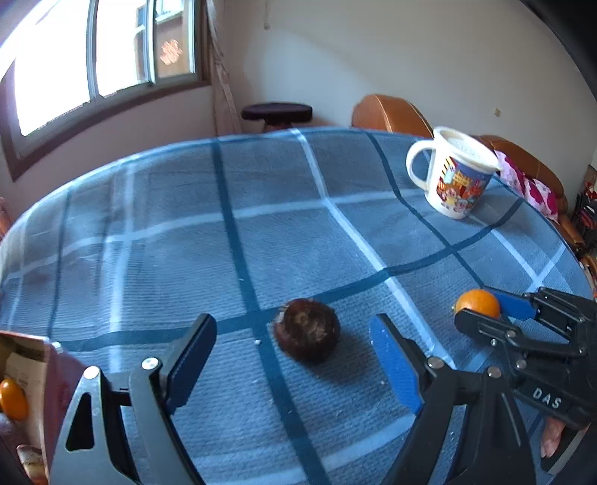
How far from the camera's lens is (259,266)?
17.6 cm

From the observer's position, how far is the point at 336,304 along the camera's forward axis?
15.3 cm

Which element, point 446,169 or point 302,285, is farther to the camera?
point 446,169

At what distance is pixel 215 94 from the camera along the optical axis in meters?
1.655

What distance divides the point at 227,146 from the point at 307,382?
0.241 meters

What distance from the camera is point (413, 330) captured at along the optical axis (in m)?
0.136

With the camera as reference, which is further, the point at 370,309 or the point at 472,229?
the point at 472,229

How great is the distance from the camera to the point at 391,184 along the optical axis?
10.46 inches

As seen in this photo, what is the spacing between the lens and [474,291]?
5.12 inches

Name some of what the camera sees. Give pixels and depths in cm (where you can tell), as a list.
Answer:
- cardboard box (26,376)
- dark brown fruit (308,330): 11.8 cm

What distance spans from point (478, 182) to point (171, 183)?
0.341 meters

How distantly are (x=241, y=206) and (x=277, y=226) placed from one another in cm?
4.1

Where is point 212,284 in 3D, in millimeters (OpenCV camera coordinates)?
(-59, 21, 161)

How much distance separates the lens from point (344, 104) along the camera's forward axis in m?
1.816

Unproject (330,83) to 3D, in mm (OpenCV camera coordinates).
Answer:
(365, -1623, 1689)

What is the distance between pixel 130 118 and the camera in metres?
0.914

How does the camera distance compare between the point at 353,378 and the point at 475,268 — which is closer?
the point at 353,378

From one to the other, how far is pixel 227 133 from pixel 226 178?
83.93 inches
